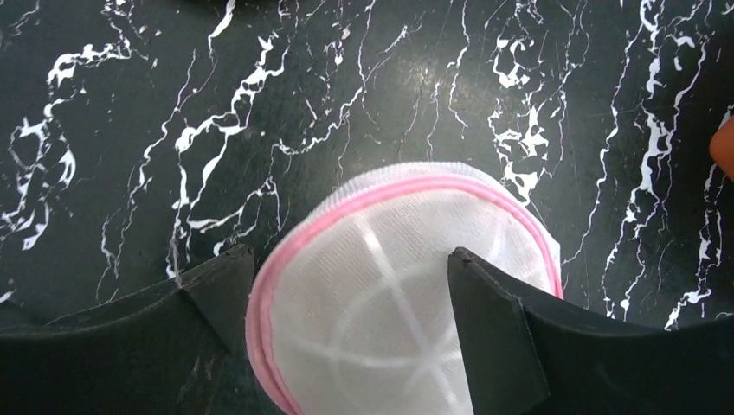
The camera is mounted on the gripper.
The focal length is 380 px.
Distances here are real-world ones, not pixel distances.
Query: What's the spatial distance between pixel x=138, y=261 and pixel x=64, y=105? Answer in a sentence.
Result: The direct distance between pixel x=138, y=261 and pixel x=64, y=105 works out to 5.1 inches.
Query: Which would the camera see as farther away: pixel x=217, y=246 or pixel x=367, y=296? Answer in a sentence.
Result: Measured from the camera, the farther of pixel x=217, y=246 and pixel x=367, y=296 is pixel x=217, y=246.
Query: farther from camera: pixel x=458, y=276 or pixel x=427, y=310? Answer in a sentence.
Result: Comparing pixel x=458, y=276 with pixel x=427, y=310, the object at greater depth is pixel x=427, y=310.
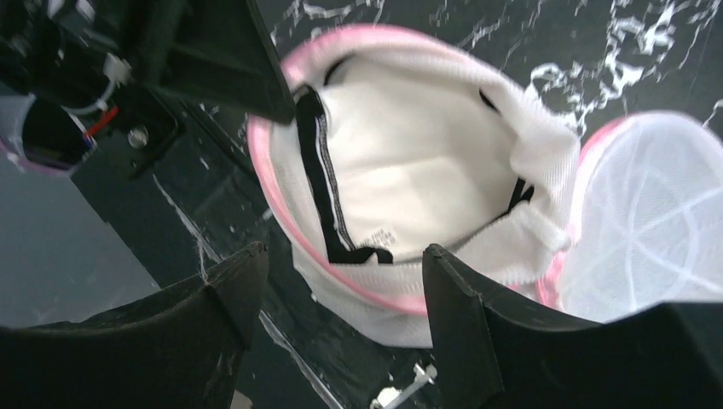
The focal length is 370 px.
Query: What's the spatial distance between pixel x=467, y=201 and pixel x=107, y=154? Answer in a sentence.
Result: The direct distance between pixel x=467, y=201 and pixel x=107, y=154 works out to 12.6 inches.
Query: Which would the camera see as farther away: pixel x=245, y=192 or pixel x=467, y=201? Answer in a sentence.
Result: Measured from the camera, the farther of pixel x=245, y=192 and pixel x=467, y=201 is pixel x=245, y=192.
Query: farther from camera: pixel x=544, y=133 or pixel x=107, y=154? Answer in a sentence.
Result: Comparing pixel x=544, y=133 with pixel x=107, y=154, the object at greater depth is pixel x=107, y=154.
